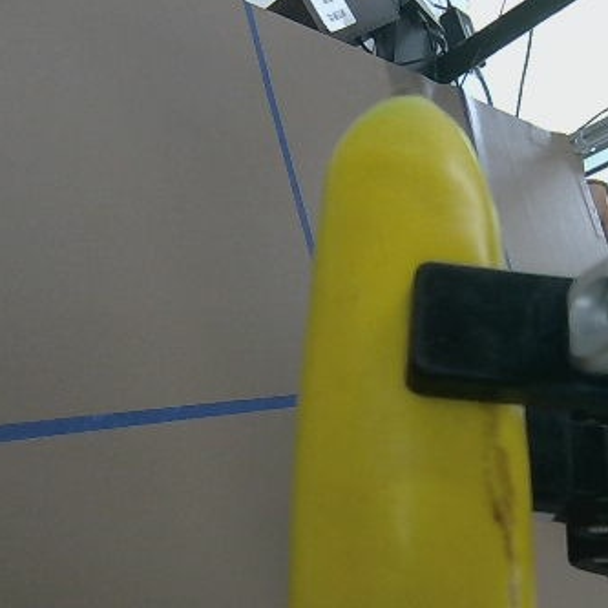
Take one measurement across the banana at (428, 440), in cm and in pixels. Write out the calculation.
Actual span ≈ 3.9 cm
Edges: (298, 440), (524, 440)
Span in pixels = 524 - 298 = 226 px
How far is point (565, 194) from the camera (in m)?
1.344
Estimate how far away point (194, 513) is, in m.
0.575
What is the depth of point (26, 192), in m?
0.554
